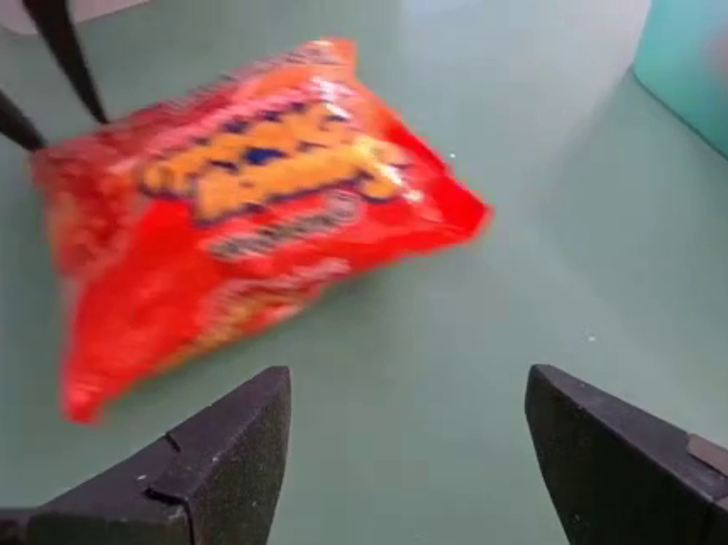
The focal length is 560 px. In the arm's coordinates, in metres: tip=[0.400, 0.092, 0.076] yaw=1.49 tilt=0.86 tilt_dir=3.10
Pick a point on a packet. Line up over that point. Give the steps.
Packet: pixel (256, 203)
Going straight down, the gripper lands at: (414, 482)
Gap right in the picture ≈ -0.046 m
Gap up in the picture ≈ 0.071 m
Picture right, in the arm's axes = (cos(yaw), sin(yaw)) = (cos(1.49), sin(1.49)) = (0.081, 0.997)
Picture up, in the arm's axes = (-sin(yaw), cos(yaw)) = (-0.997, 0.081)
Move = gap right × picture right + gap up × picture up = -0.046 × (0.081, 0.997) + 0.071 × (-0.997, 0.081) = (-0.075, -0.040) m
Target = tip + move = (0.400, 0.092) + (-0.075, -0.040) = (0.325, 0.052) m
Distance to move = √((-0.075)² + (-0.040)²) = 0.085 m
Already lined up (within 0.02 m)? 0.085 ≥ 0.02, so no
